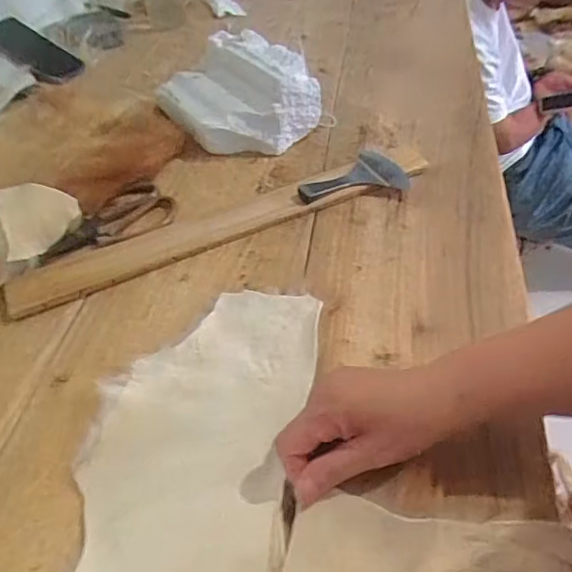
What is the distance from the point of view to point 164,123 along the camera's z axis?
68.4 centimetres

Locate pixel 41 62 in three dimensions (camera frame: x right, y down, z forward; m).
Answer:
(-0.381, -0.349, 0.811)

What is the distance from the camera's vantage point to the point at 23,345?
48.9 cm

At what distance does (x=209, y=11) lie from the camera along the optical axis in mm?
974

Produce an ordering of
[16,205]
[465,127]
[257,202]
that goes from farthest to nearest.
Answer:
[465,127] > [257,202] > [16,205]

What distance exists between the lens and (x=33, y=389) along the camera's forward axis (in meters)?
0.458

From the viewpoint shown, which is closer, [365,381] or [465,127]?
[365,381]

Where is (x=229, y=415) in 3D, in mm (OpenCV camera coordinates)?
(-46, 105, 437)

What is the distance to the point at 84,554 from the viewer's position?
1.189 feet

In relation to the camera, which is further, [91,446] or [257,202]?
[257,202]

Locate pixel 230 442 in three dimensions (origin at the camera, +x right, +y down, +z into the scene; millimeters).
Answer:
(-43, 122, 421)

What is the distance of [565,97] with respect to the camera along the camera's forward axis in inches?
57.37

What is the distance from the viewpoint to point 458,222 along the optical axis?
60.9 cm

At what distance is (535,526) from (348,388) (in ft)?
0.500

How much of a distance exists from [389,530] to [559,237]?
55.51 inches

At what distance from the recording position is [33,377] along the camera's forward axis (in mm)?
465

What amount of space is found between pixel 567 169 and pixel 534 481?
1335 millimetres

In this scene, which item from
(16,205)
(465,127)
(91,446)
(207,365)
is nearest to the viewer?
(91,446)

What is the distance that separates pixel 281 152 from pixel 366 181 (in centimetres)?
12.6

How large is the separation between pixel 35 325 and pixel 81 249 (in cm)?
10.0

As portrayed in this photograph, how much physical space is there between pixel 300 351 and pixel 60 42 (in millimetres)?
719

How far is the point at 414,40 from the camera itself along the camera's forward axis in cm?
98.9

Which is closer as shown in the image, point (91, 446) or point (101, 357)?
point (91, 446)
